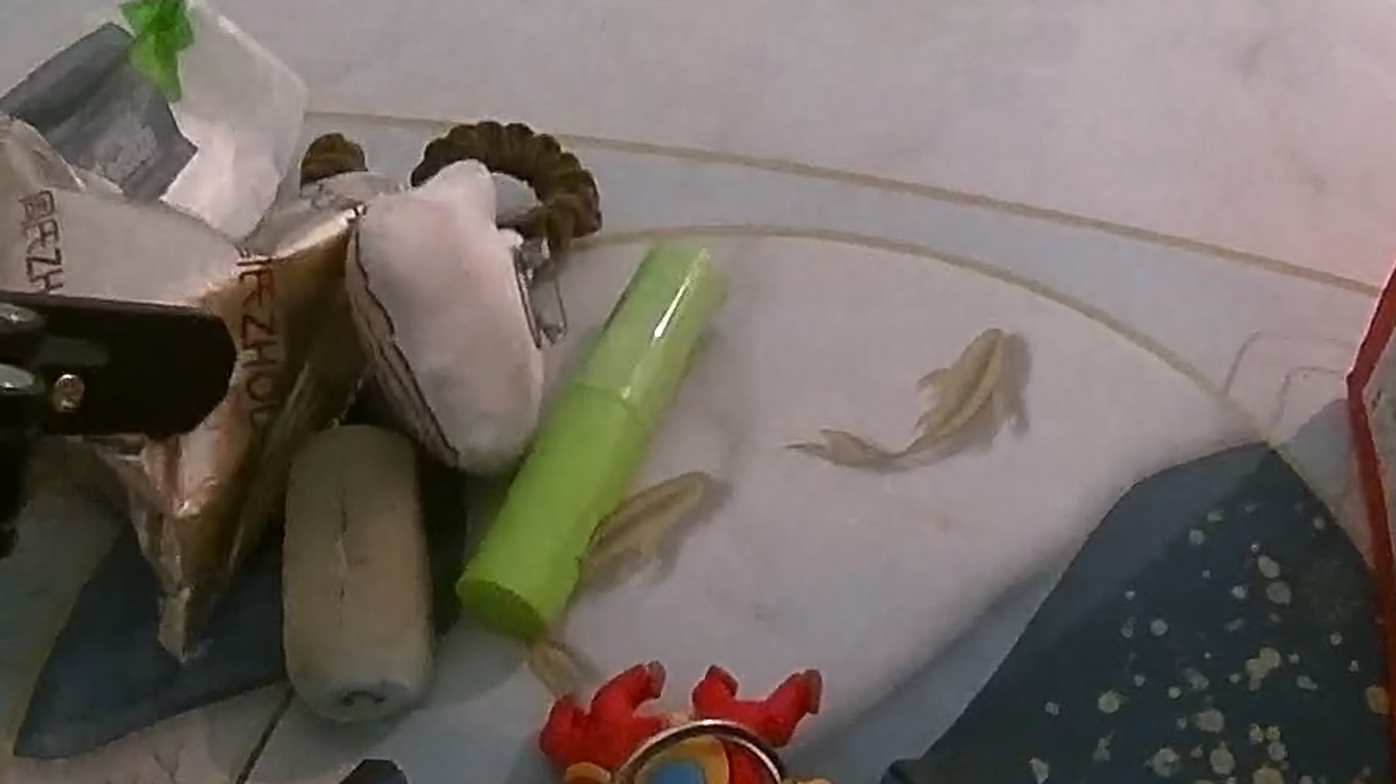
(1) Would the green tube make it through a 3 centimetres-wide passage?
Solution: yes
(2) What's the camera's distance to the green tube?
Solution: Maybe 19.8 centimetres.
